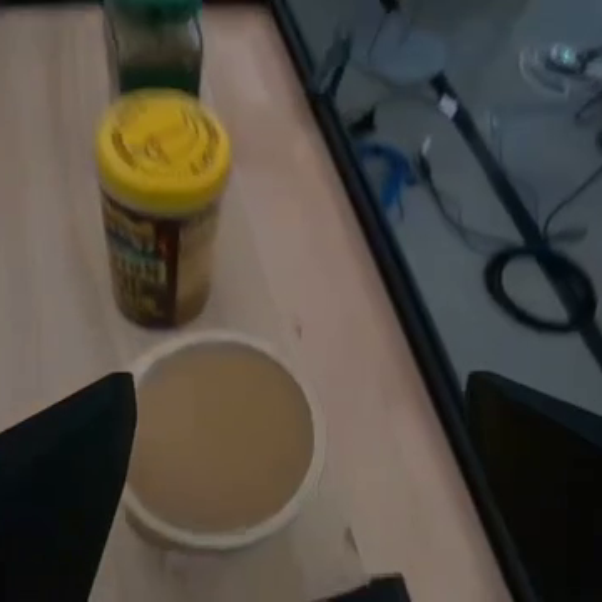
Is the green-topped jar seen at x=151, y=25 positioned less than 10 cm from the arm's fingertips?
1. No 2. Yes
Answer: 1
Approach-axis distance from fingertips to the yellow-lidded jar seen at x=163, y=134, please.
1. 6.6 cm 2. 4.0 cm 3. 2.4 cm 4. 11.0 cm
Answer: 4
In the wrist camera image, what side-to-side and up-down translation aligns the tool tip with the yellow-lidded jar seen at x=163, y=134?
1. 4.2 cm left, 4.4 cm down 2. 4.2 cm right, 4.4 cm down 3. 4.2 cm right, 4.4 cm up 4. 4.2 cm left, 4.4 cm up
Answer: 4
